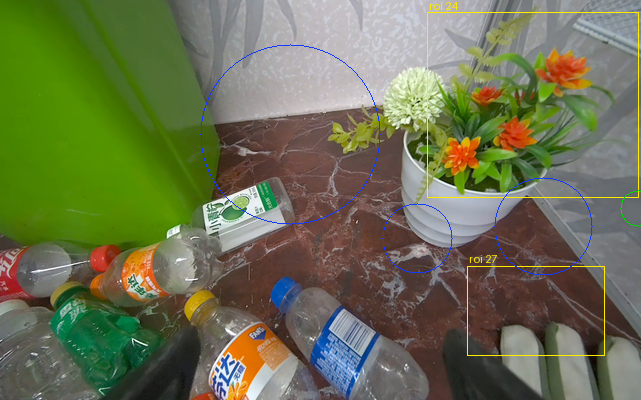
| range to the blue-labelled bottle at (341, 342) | 0.207 m |
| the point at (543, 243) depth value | 0.305 m |
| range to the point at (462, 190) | 0.213 m |
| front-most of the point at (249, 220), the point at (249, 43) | the point at (249, 220) |
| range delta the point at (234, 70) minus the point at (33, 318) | 0.258 m |
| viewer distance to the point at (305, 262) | 0.316 m |
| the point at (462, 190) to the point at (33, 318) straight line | 0.423 m |
